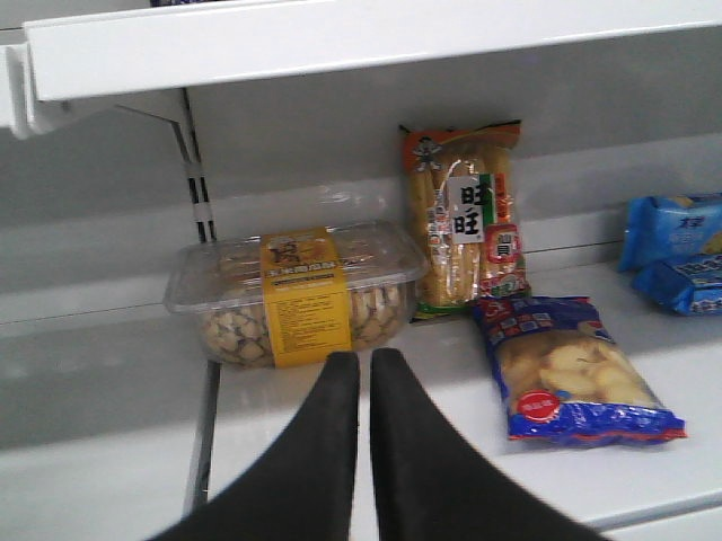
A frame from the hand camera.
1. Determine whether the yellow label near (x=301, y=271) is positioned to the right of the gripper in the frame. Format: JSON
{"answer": false}
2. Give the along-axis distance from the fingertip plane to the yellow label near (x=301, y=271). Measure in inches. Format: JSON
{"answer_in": 14.4}
